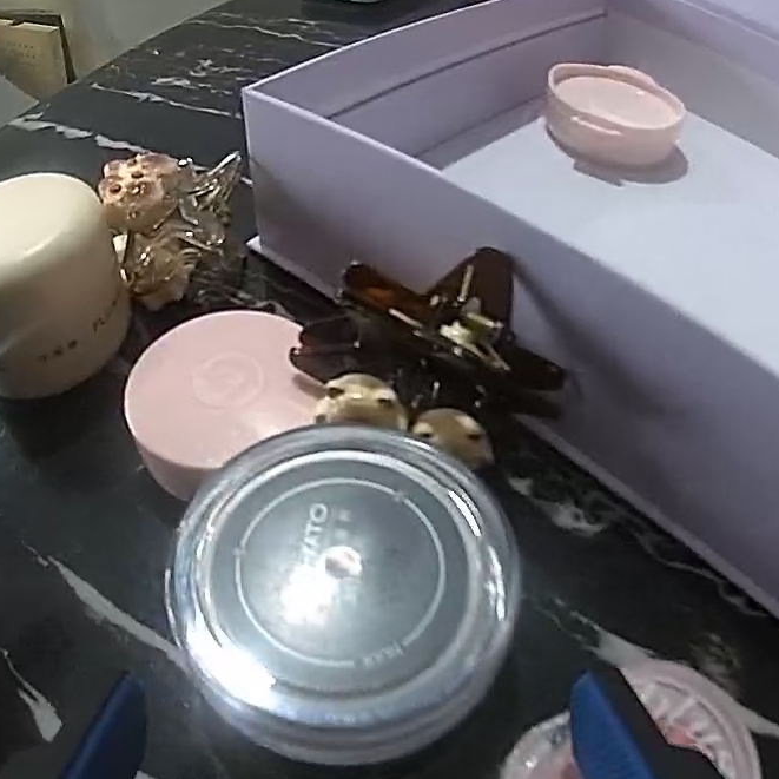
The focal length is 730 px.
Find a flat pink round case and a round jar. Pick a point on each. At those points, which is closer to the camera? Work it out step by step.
Flat pink round case: pixel (223, 401), depth ≈ 16.3 cm
Round jar: pixel (347, 601), depth ≈ 12.8 cm
Depths: 12.8 < 16.3
Closer: round jar
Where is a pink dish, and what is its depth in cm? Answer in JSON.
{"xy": [614, 106], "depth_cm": 25.1}
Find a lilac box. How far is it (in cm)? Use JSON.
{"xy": [600, 365], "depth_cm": 15.4}
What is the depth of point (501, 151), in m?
0.257
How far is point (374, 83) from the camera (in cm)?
21.3
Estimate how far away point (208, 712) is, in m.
0.146
